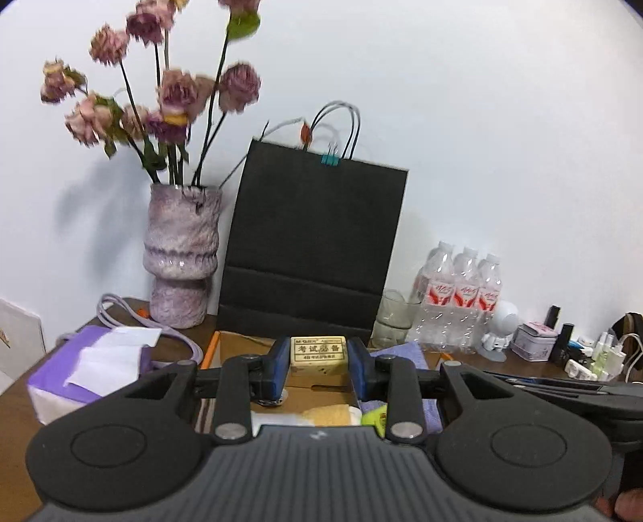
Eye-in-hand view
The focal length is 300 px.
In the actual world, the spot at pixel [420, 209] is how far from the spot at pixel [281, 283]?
Roughly 309 millimetres in a straight line.
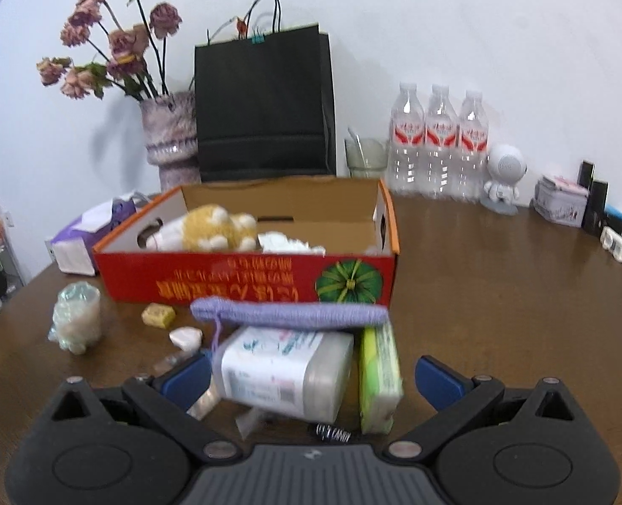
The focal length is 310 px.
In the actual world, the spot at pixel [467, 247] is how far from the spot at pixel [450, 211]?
Roughly 139 millimetres in a straight line.
